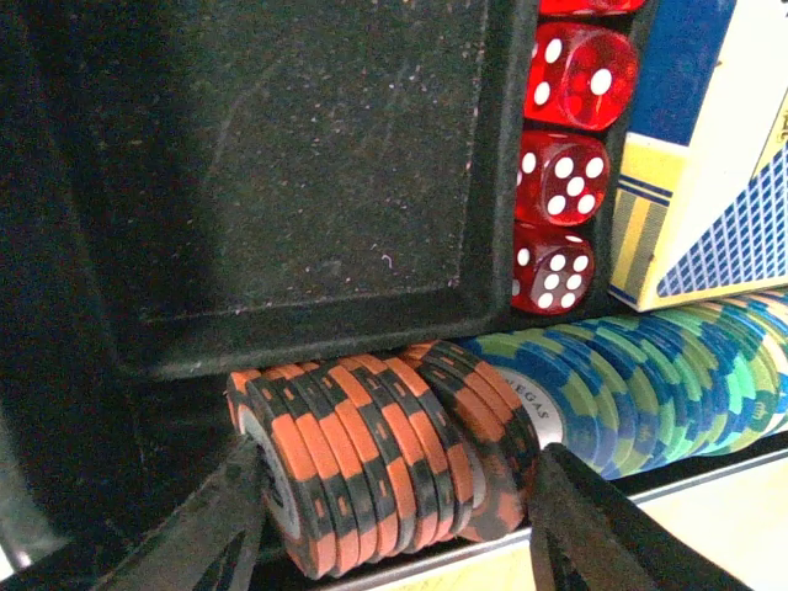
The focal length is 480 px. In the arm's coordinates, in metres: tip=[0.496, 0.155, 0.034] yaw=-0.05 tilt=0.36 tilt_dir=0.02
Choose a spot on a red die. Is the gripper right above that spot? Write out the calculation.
Red die: at (584, 64)
Going straight down, the gripper lands at: (401, 457)
Offset right in the image ≈ 0.044 m
Offset up in the image ≈ 0.070 m
Image right, in the arm's axes = (cos(yaw), sin(yaw)) = (cos(-0.05), sin(-0.05)) = (0.999, -0.050)
Image up, in the arm's axes = (-sin(yaw), cos(yaw)) = (0.050, 0.999)
Move = offset right × image right + offset up × image up = 0.044 × (0.999, -0.050) + 0.070 × (0.050, 0.999) = (0.047, 0.068) m
New position = tip + move = (0.496, 0.155) + (0.047, 0.068) = (0.543, 0.223) m
Length of the move = √(0.047² + 0.068²) = 0.083 m
Lined up (within 0.02 m)? 0.083 ≥ 0.02, so no
